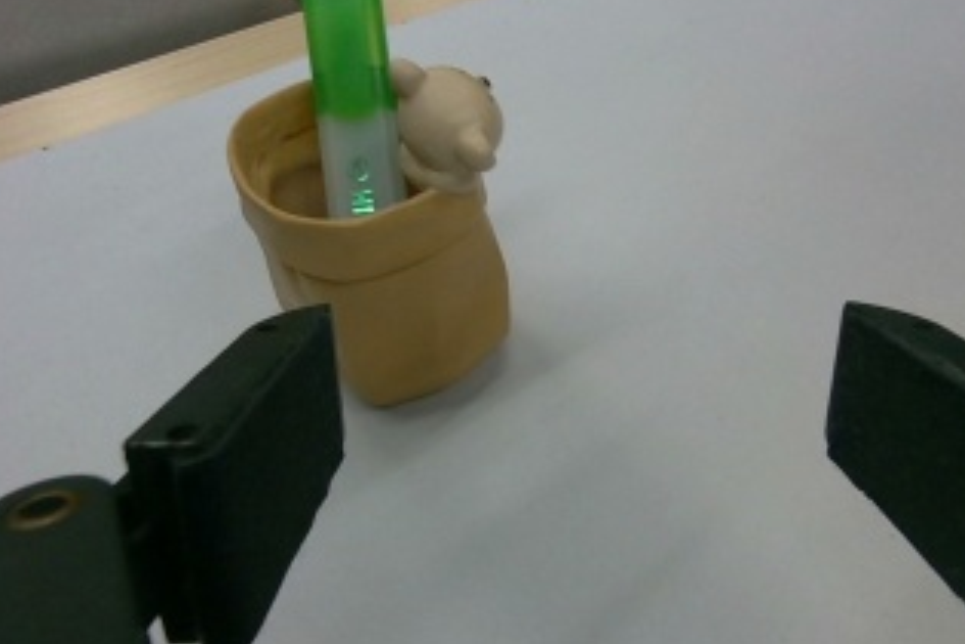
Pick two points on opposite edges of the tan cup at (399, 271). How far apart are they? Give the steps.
Real size ≈ 10.4 cm
Edge pixels: (262, 106), (476, 362)
Apparent size = √((476 - 262)² + (362 - 106)²) = 334 px
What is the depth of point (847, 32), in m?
0.40
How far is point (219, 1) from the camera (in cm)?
179.9
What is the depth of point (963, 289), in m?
0.27
